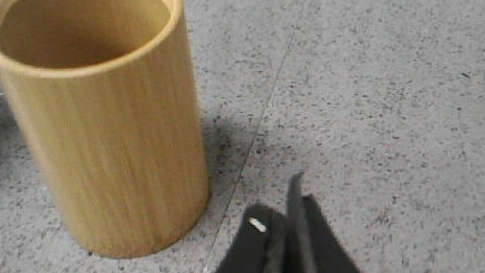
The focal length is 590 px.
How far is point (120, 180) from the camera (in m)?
0.262
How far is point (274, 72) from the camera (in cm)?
40.7
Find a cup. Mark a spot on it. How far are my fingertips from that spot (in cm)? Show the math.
Where the fingertips would meet: at (287, 248), depth ~ 11.7 cm
Cup: at (84, 34), depth ~ 28.9 cm
Forward = object depth - fingertip depth = 28.9 - 11.7 = 17.2 cm
Right of the fingertips ~ -9.4 cm
Down from the fingertips ~ -5.7 cm
Straight-line distance = sqrt(forward**2 + right**2 + down**2) = sqrt(17.2**2 + (-9.4)**2 + (-5.7)**2) = 20.4 cm
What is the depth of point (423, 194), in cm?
33.1
